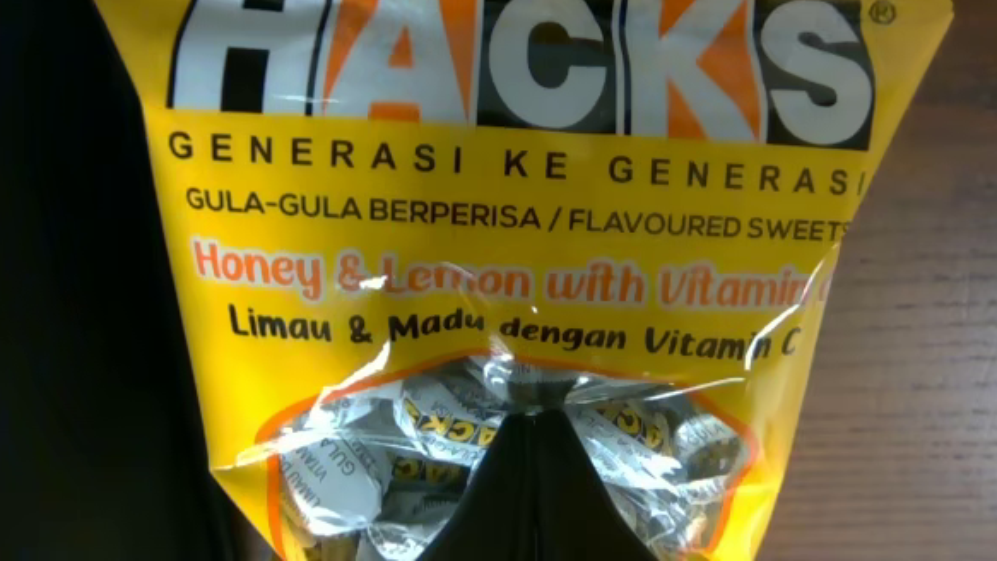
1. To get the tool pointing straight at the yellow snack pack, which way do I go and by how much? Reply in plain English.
0.1 centimeters to the left and 5.4 centimeters up should do it.
